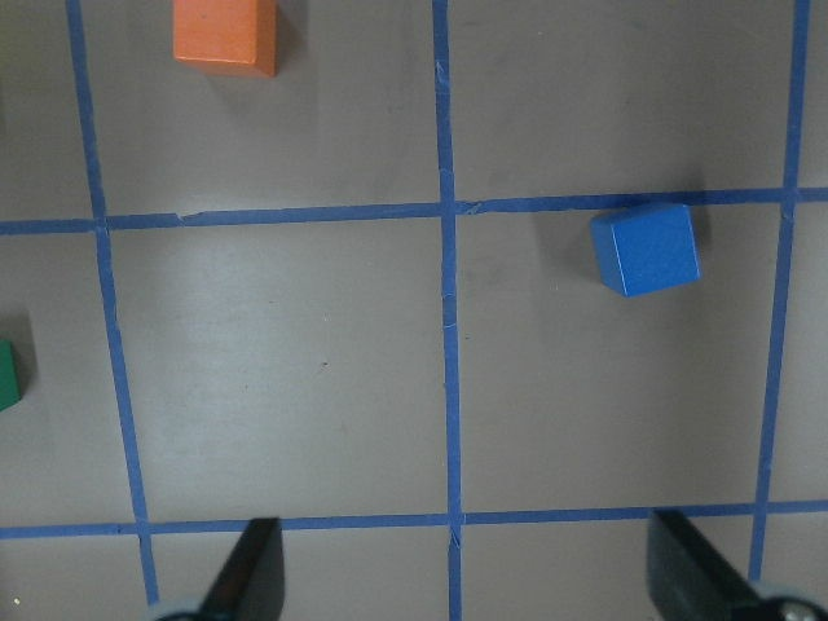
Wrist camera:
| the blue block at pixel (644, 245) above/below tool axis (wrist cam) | 74 millimetres up. |
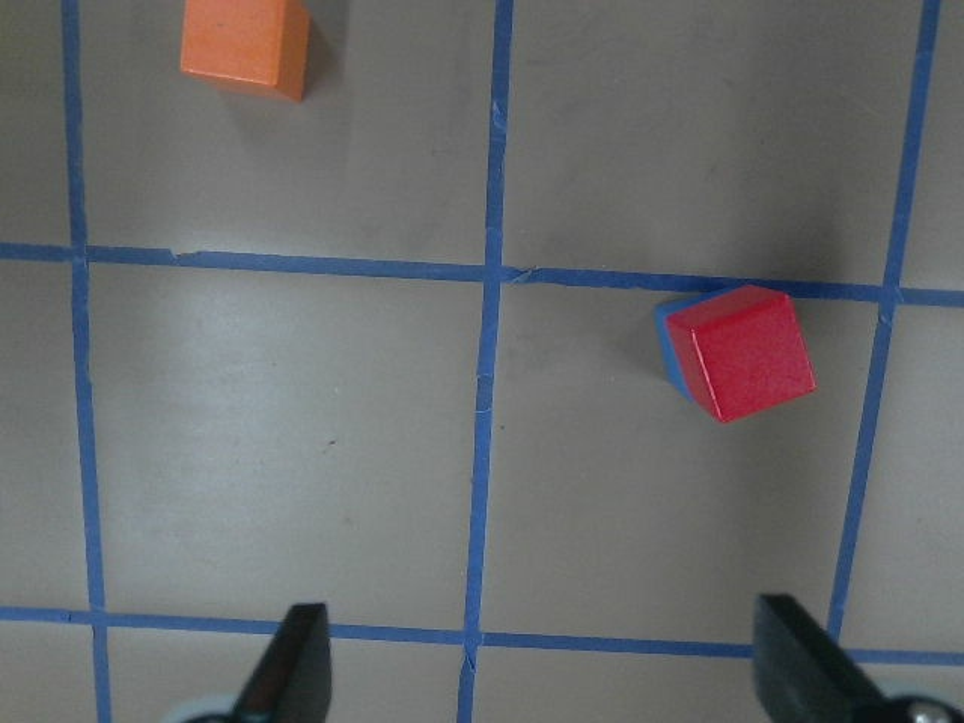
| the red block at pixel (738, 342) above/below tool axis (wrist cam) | 47 millimetres up. |
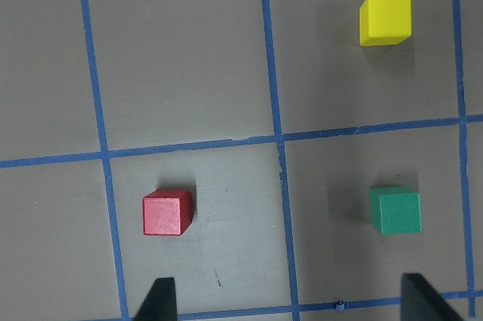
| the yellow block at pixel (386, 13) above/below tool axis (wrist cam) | 187 millimetres up. |
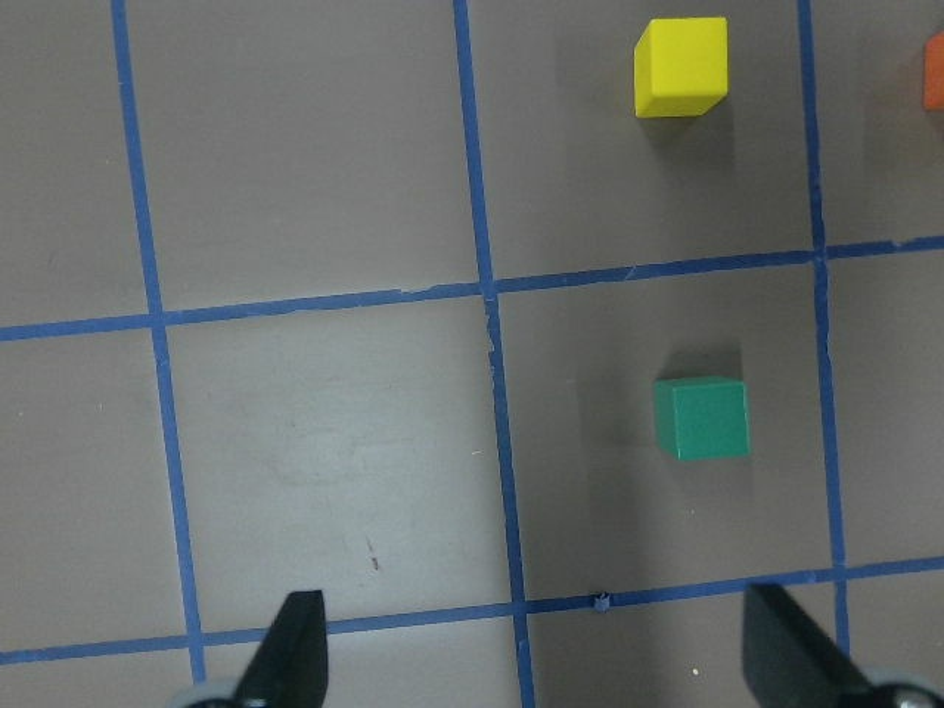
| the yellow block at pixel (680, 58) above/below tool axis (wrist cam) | 215 millimetres up. |
